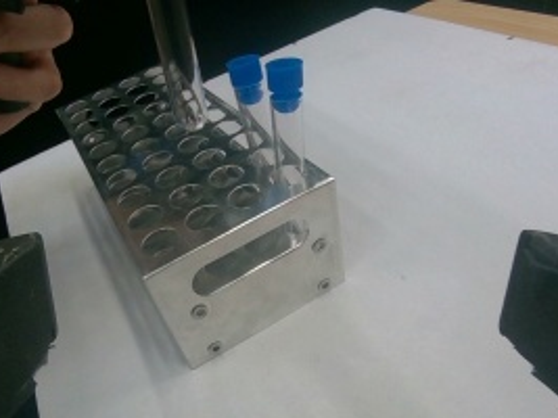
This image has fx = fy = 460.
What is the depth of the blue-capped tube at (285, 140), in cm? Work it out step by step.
True size ≈ 5.8 cm
Edge pixels: (284, 59), (287, 186)
Apparent size = √((287 - 284)² + (186 - 59)²) = 127 px
Distance = focal length · true size / apparent size = 460 · 5.8 / 127 = 21.0 cm
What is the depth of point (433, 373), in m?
0.212
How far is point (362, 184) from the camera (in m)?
0.325
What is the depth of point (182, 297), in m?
0.213
